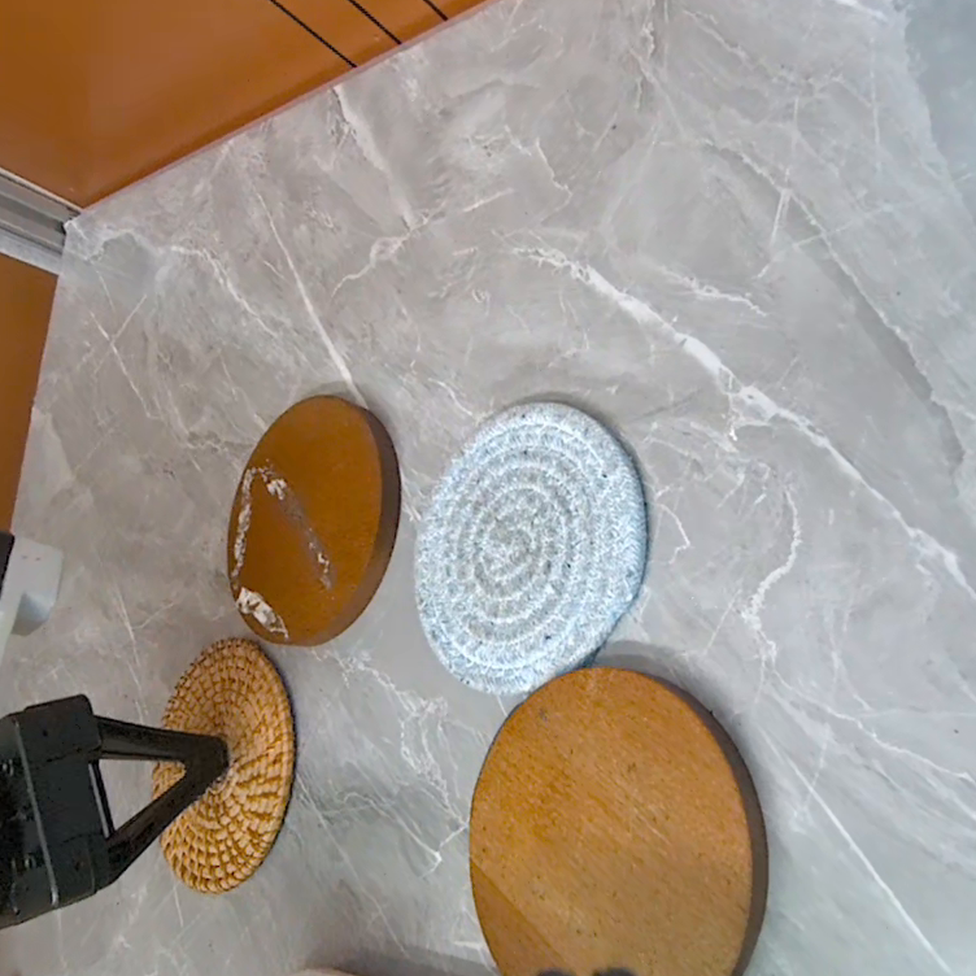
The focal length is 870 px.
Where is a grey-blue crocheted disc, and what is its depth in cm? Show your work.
Position in the image: (537, 512)
Opposite edges: (450, 670), (609, 431)
Size in the image = √((609 - 450)² + (670 - 431)²) = 287 px
Real size ≈ 10.5 cm
Distance from the camera = focal length × real size / size in the image = 870 × 10.5 / 287 = 31.8 cm
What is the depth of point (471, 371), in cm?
37.2
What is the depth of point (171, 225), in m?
0.551
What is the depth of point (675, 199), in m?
0.326
